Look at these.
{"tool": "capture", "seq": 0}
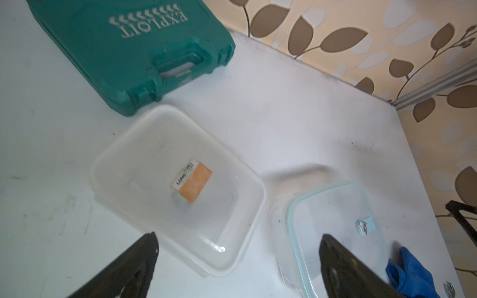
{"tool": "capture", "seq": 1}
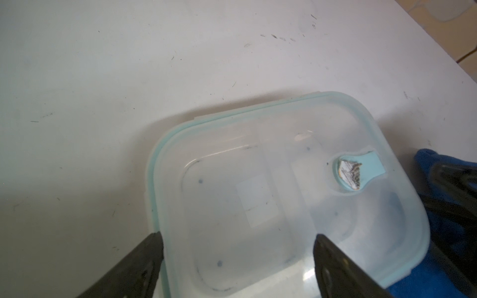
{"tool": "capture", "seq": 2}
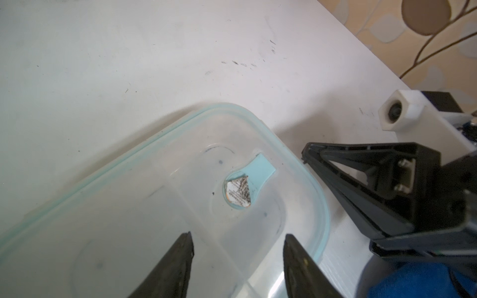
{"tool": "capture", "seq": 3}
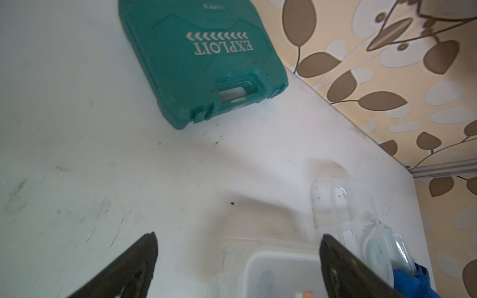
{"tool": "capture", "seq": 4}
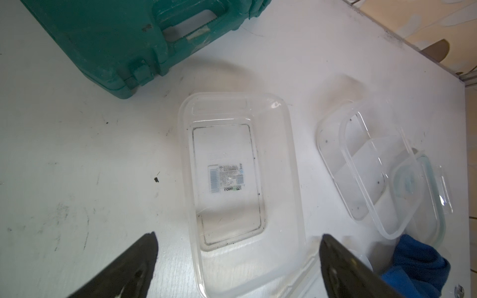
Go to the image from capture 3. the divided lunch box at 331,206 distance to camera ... 0.37 metres
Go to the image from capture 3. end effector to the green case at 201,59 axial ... 0.20 metres
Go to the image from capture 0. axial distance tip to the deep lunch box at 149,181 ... 0.13 metres
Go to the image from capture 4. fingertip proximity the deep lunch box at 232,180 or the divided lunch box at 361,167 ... the deep lunch box
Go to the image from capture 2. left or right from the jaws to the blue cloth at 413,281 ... right
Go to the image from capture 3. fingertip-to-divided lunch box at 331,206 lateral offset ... right 0.21 metres
